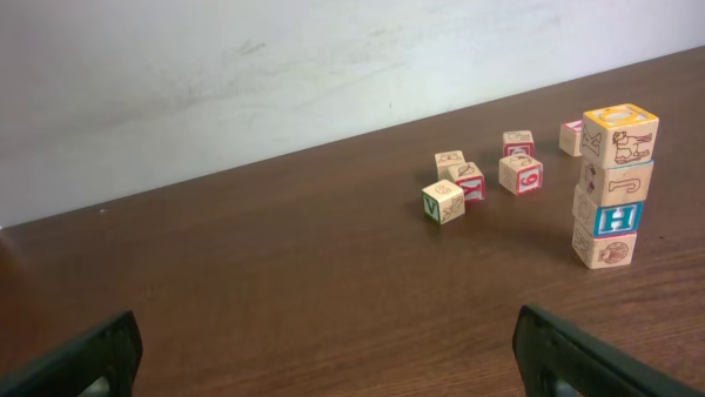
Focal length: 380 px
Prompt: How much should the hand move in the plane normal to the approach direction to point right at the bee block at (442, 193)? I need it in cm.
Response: Go 11.1 cm right and 9.5 cm down.

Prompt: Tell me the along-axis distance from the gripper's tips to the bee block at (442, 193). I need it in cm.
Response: 27.1 cm forward.

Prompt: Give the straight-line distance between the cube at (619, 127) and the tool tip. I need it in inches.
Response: 9.5 in in a straight line.

